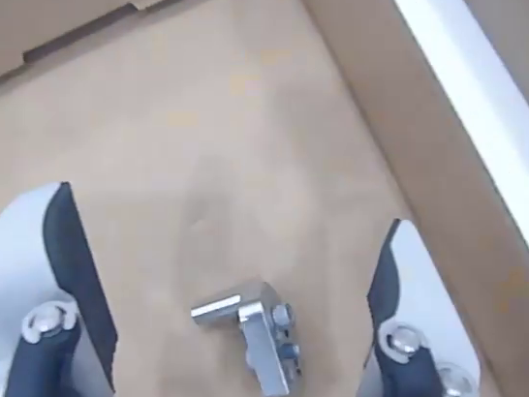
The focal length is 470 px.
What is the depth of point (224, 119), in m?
0.20
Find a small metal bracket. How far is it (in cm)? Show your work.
Location: (259, 335)
Endpoints: (226, 297), (300, 376)
Apparent size = √((300 − 226)² + (376 − 297)²) = 108 px
True size ≈ 4.2 cm
Depth = focal length × true size / apparent size = 470 × 4.2 / 108 = 18.3 cm
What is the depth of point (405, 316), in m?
0.10
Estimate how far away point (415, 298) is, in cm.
10.2
